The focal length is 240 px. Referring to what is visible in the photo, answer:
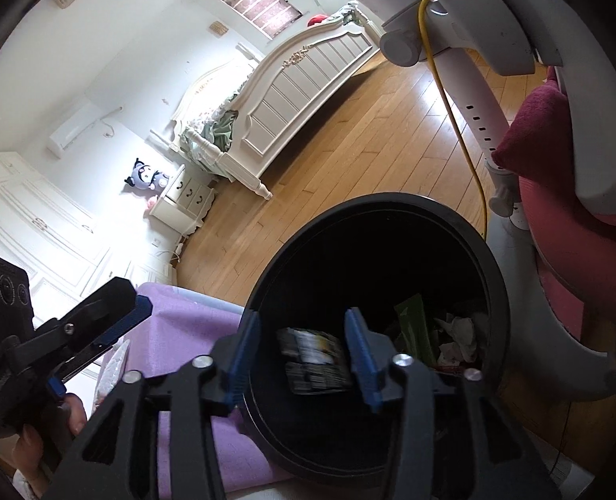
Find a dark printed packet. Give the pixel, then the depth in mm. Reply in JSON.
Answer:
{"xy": [315, 359], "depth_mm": 264}

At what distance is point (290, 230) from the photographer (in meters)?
1.187

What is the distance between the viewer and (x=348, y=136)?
1.312 metres

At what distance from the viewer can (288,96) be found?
142.6cm

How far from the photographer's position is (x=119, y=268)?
1.517 m

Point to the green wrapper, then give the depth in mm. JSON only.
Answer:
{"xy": [416, 328], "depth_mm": 351}

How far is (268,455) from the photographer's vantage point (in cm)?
15.3

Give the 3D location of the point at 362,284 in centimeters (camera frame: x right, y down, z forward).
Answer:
(7.8, 4.8, 34.0)

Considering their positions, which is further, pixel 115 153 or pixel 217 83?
pixel 217 83

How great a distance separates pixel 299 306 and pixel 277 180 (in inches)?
58.29

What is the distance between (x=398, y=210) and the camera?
21.8 cm

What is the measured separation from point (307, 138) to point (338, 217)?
1.682 m

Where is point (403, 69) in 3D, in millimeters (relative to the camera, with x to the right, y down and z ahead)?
(733, -1371, 1372)

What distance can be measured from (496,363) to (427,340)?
249 mm

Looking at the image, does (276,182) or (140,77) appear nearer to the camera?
(276,182)

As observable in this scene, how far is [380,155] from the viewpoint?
101.4 cm

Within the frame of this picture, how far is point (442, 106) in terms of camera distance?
890 mm

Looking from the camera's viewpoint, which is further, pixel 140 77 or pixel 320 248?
pixel 140 77

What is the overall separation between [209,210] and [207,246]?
2.603 ft
